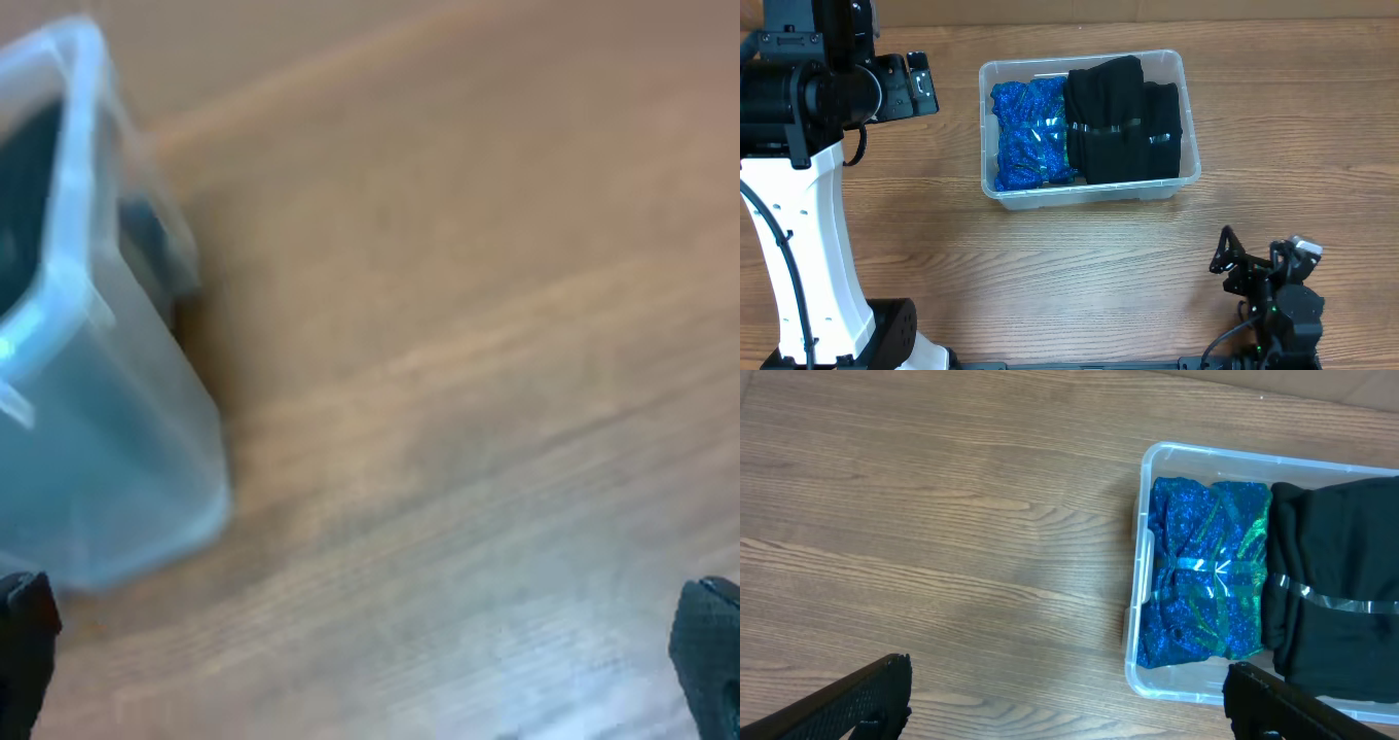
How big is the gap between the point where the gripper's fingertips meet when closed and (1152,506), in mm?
323

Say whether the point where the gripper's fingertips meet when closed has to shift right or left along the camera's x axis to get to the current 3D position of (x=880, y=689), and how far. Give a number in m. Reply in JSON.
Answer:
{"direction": "left", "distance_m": 0.046}

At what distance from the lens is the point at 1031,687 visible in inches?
18.04

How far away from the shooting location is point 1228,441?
52.2 centimetres

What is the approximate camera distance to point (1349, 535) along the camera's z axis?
0.364 metres

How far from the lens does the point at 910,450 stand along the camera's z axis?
0.508 metres

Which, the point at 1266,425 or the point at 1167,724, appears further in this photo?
the point at 1266,425

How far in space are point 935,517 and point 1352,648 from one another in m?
0.547

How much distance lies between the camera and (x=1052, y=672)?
0.462 m

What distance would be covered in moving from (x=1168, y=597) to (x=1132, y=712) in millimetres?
191

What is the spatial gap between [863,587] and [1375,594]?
24.96 inches

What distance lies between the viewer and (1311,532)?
0.366 meters

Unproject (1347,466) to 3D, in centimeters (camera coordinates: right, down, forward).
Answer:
(31.8, -10.3, 38.2)

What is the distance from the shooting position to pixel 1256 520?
383 mm

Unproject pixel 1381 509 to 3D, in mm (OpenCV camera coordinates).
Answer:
(339, -52, 362)

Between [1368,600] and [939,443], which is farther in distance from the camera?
[939,443]

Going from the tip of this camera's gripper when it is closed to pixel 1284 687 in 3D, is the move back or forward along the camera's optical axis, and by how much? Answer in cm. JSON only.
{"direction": "back", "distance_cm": 2.1}

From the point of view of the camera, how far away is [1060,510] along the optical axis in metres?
0.498

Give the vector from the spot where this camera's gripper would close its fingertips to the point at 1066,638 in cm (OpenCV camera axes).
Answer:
(-0.6, 8.2, 37.4)

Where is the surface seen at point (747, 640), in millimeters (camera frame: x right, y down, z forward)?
(-451, 118, 461)

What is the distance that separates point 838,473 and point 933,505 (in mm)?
155

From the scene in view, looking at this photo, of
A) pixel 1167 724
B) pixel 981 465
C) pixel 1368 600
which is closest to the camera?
pixel 1368 600

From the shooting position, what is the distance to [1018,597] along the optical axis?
477mm

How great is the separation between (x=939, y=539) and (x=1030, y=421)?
229mm

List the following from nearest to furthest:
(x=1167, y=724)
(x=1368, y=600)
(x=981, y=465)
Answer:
(x=1368, y=600) → (x=1167, y=724) → (x=981, y=465)

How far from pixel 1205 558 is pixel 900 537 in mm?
417

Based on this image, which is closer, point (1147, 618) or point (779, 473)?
point (1147, 618)
